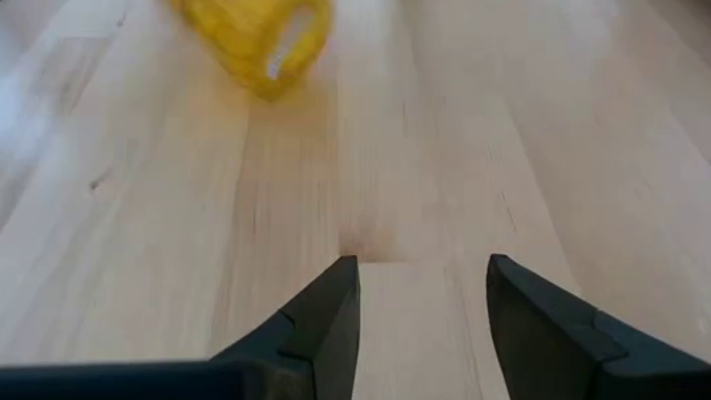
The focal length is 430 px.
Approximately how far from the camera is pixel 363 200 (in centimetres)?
19.5

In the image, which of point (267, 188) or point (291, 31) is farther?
point (291, 31)

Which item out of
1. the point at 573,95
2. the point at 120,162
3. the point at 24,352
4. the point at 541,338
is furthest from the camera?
the point at 573,95

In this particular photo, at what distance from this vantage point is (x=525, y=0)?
31.5 cm

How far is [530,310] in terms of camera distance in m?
0.077

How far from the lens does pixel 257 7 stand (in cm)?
20.6

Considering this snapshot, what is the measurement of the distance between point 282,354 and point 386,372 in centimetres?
9.5

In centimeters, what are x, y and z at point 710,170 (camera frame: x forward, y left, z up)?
(20.5, -17.8, 1.5)

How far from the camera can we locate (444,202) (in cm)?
19.3

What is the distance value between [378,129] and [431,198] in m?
0.052

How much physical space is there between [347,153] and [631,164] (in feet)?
0.467

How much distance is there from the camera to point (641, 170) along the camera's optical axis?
0.673ft

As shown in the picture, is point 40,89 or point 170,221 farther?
point 40,89

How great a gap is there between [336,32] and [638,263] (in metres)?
0.220

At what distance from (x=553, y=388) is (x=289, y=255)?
0.122 meters

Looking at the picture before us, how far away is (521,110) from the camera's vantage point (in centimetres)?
23.4

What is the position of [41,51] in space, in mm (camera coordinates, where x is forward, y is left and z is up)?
(272, 188, 90)

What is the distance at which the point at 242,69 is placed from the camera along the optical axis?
0.222m

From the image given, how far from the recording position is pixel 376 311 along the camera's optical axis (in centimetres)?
16.0

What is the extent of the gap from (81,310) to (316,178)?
105 mm

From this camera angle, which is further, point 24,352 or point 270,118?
point 270,118

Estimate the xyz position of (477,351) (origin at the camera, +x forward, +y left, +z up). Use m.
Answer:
(0.150, -0.044, -0.054)

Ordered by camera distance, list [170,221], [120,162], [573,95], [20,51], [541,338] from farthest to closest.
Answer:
[20,51] → [573,95] → [120,162] → [170,221] → [541,338]
